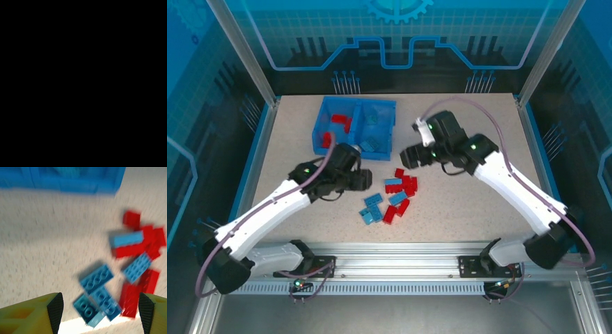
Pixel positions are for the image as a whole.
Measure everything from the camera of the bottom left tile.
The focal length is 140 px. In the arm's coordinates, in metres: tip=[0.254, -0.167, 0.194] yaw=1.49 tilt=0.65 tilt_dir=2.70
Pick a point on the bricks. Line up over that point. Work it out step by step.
Bricks: at (96, 277)
Where the gripper would land: (78, 278)
Gap right in the image ≈ 0.034 m
Gap up in the image ≈ 0.003 m
Image right, in the arm's axes = (cos(yaw), sin(yaw)) = (cos(1.49), sin(1.49)) = (0.081, 0.997)
Image up, in the arm's axes = (-sin(yaw), cos(yaw)) = (-0.997, 0.081)
Move = gap right × image right + gap up × image up = 0.034 × (0.081, 0.997) + 0.003 × (-0.997, 0.081) = (0.000, 0.034) m
Goal = tip + move = (0.254, -0.167) + (0.000, 0.034) = (0.254, -0.133) m
Distance to move = √(0.000² + 0.034²) = 0.034 m
Lined up to begin with (within 0.02 m)? 0.034 ≥ 0.02, so no
